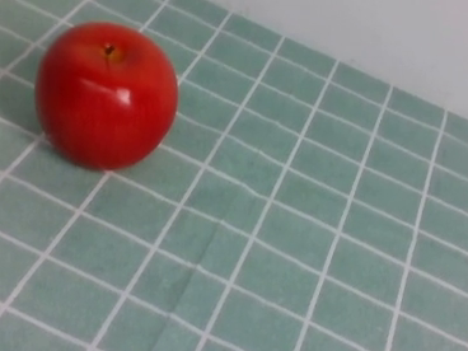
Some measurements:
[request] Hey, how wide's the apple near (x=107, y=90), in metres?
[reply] approximately 0.080 metres
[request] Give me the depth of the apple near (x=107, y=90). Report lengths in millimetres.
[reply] approximately 417 millimetres
